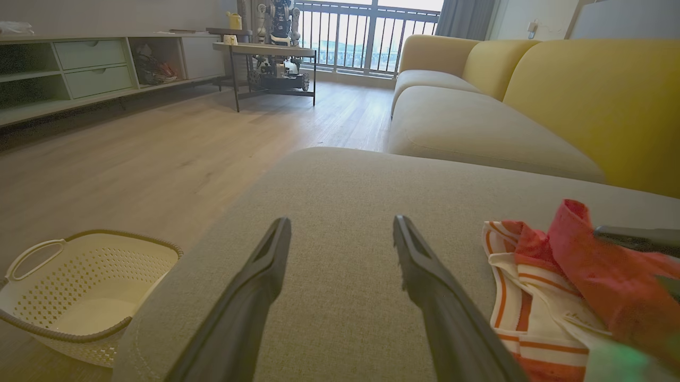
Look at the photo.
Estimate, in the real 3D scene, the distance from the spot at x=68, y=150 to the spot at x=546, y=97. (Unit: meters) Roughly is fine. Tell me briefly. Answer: They're about 2.31 m apart.
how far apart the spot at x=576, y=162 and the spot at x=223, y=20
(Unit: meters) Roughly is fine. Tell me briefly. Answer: Somewhere around 3.51 m.
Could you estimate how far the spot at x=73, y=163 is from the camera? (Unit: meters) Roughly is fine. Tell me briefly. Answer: 1.18 m.
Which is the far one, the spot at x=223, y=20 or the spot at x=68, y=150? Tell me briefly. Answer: The spot at x=223, y=20 is deeper.
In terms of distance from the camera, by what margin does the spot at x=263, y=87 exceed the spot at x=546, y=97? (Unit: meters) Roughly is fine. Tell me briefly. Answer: About 1.59 m further away.
